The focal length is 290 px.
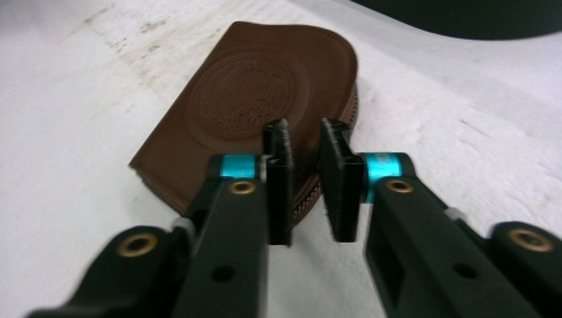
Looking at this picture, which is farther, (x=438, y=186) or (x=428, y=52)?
(x=428, y=52)

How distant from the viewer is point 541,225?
106 mm

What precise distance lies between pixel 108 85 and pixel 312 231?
0.178m

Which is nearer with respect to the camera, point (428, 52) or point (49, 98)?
point (428, 52)

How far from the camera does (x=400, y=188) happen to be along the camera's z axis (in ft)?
0.235

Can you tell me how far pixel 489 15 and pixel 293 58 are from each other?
104 millimetres

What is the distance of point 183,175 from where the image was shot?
12.8cm

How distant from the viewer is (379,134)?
0.140 metres

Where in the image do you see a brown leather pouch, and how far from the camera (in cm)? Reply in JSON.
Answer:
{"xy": [265, 100], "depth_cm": 13.5}

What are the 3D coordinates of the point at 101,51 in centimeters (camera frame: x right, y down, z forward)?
(-14.2, -8.6, 22.7)

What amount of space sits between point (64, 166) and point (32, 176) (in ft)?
0.066

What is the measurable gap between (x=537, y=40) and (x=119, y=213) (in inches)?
9.25

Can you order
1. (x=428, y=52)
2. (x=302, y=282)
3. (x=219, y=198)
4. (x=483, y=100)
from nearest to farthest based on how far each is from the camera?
(x=219, y=198), (x=302, y=282), (x=483, y=100), (x=428, y=52)

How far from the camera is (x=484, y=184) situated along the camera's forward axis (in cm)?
11.8

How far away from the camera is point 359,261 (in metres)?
0.112

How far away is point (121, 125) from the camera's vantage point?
178 millimetres

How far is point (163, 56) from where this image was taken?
0.679ft

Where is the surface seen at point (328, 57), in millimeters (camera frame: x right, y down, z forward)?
(23, -49, 139)
